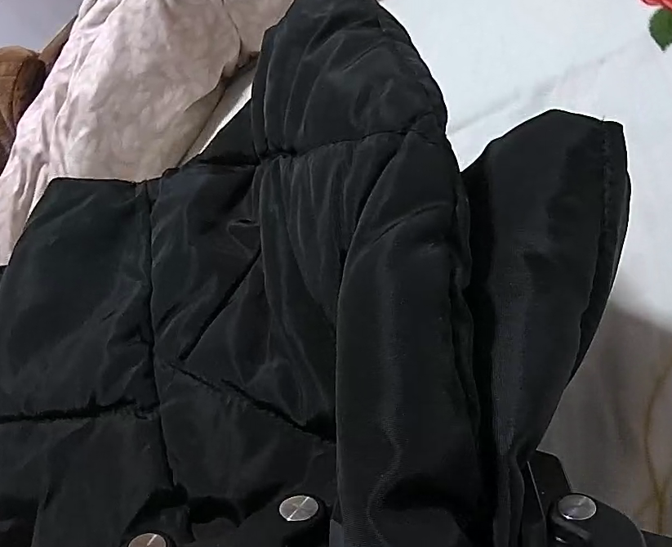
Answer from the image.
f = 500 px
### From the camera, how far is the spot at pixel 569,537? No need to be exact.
Maybe 0.07 metres.

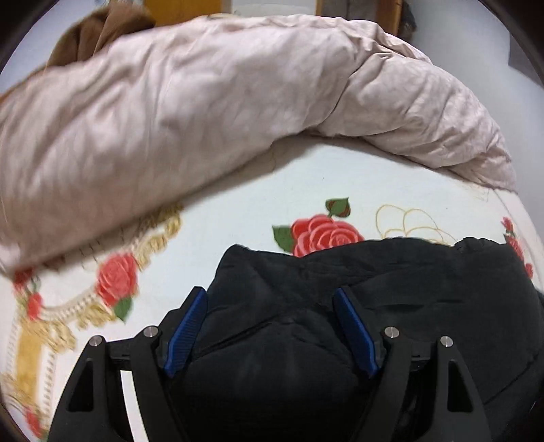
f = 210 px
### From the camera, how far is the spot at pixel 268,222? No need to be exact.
Maybe 0.23 metres.

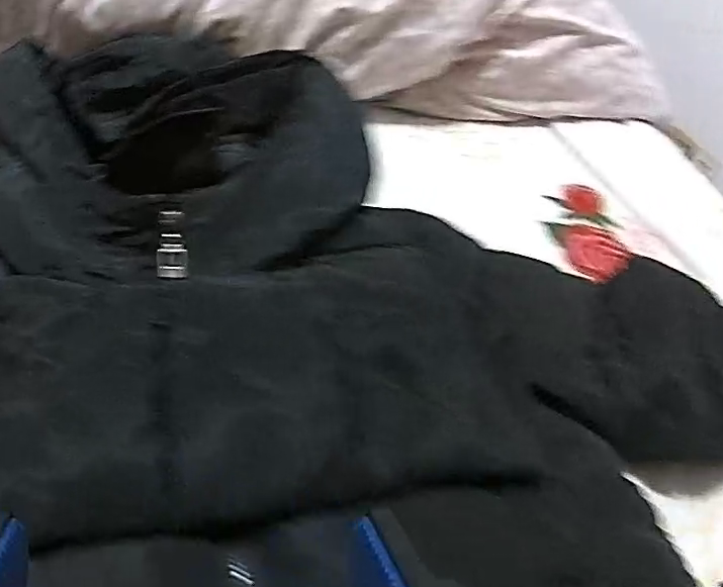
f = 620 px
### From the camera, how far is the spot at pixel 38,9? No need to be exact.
Maybe 0.45 metres.

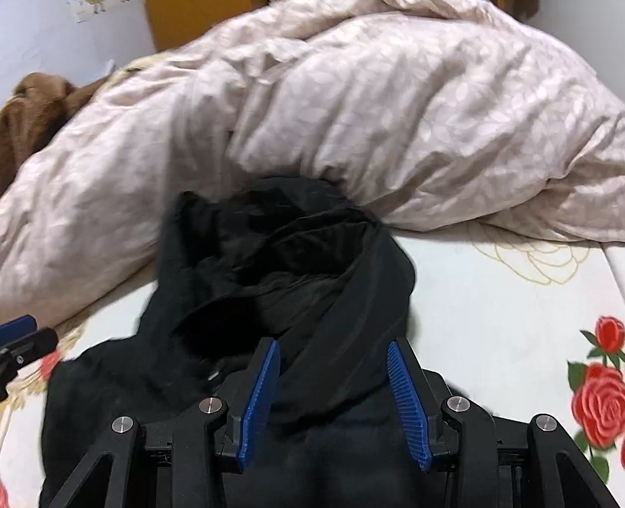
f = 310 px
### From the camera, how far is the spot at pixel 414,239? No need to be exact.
Maybe 0.37 metres.

